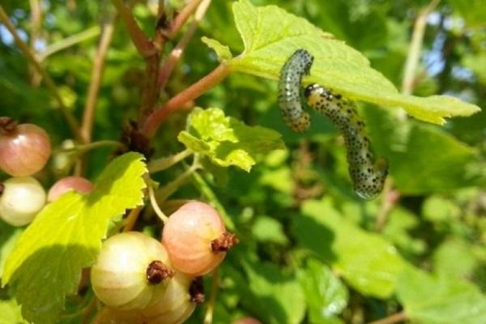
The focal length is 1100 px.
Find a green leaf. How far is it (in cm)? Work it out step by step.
Location: (422, 154)
Edges: (362, 110), (477, 183)
Size in pixels = √((477 - 362)² + (183 - 110)²) = 136 px
Real size ≈ 3.0 cm
Depth = focal length · real size / size in pixels = 1100 · 3.0 / 136 = 24.3 cm
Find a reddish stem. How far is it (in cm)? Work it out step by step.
Location: (184, 99)
Edges: (142, 130), (228, 66)
Size in pixels = √((228 - 142)² + (130 - 66)²) = 107 px
Real size ≈ 1.5 cm
Depth = focal length · real size / size in pixels = 1100 · 1.5 / 107 = 15.4 cm
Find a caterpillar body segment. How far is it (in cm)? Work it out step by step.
Location: (353, 140)
Edges: (317, 84), (379, 193)
Size in pixels = √((379 - 317)² + (193 - 84)²) = 125 px
Real size ≈ 1.8 cm
Depth = focal length · real size / size in pixels = 1100 · 1.8 / 125 = 15.8 cm
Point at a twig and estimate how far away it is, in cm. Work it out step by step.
Location: (96, 80)
Edges: (83, 142), (114, 15)
Size in pixels = √((114 - 83)² + (142 - 15)²) = 131 px
Real size ≈ 2.6 cm
Depth = focal length · real size / size in pixels = 1100 · 2.6 / 131 = 21.8 cm
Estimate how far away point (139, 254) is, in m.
0.14
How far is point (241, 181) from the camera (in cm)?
23.1
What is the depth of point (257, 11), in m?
0.16
